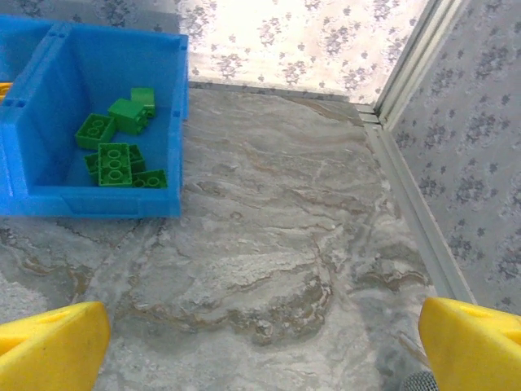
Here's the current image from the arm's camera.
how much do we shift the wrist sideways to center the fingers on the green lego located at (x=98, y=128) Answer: left by 21.3 centimeters
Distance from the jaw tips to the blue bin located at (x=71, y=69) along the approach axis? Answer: 34.8 centimeters
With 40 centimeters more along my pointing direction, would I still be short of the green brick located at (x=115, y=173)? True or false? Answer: false
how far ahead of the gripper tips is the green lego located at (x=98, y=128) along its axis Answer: 34.3 centimeters
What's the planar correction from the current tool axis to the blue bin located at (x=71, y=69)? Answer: left by 23.4 centimeters, up by 4.7 centimeters
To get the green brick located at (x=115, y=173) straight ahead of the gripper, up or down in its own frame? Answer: down
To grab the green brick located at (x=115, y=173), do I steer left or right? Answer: left
